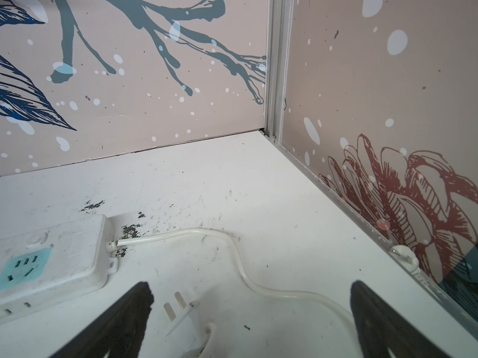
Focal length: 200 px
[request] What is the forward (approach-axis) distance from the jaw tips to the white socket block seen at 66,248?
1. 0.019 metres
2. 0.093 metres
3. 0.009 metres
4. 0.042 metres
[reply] 2.
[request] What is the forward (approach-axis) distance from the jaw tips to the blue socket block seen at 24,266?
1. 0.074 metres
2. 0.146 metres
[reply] 1.
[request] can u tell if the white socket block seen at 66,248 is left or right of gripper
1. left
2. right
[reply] 1.
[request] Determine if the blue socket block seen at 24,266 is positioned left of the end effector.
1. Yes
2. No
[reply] 1.
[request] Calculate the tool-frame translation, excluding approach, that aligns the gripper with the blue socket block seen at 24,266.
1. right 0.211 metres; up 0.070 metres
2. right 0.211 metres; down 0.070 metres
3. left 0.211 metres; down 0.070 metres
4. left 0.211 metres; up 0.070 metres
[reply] 3.
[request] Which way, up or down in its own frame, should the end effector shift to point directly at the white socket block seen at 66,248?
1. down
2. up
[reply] 1.
